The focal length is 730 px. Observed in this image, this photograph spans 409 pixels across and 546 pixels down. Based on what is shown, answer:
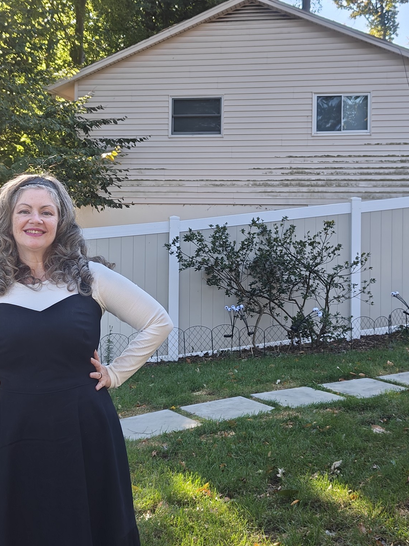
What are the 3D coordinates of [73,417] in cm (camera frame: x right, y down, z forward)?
(-45, 49, 253)

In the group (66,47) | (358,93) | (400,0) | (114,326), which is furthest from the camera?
(400,0)

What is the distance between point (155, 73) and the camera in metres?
14.9

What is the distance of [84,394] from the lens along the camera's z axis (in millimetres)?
2567

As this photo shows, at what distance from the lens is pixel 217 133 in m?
14.9

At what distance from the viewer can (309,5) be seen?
944 inches

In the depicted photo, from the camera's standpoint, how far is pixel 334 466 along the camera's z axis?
4701 mm

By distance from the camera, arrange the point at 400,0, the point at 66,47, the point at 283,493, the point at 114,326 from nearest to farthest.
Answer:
1. the point at 283,493
2. the point at 114,326
3. the point at 66,47
4. the point at 400,0

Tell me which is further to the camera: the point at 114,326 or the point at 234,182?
the point at 234,182

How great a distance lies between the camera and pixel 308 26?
47.4ft

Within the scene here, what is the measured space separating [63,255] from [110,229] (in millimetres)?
6150

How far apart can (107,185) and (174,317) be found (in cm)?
495

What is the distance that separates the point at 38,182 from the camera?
2.71m

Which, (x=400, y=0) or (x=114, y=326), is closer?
(x=114, y=326)

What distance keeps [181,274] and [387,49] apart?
7.56 metres

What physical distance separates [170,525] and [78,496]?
1.56m

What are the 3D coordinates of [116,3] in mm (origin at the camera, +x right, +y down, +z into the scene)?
(-2241, -6874, 18264)

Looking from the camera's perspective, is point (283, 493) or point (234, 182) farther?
point (234, 182)

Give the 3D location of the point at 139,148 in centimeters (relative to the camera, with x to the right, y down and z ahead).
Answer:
(-136, -261, 1511)

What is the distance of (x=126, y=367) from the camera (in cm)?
286

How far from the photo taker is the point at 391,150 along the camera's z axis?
1442 cm

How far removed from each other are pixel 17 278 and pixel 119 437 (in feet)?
2.23

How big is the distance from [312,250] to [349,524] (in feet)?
19.4
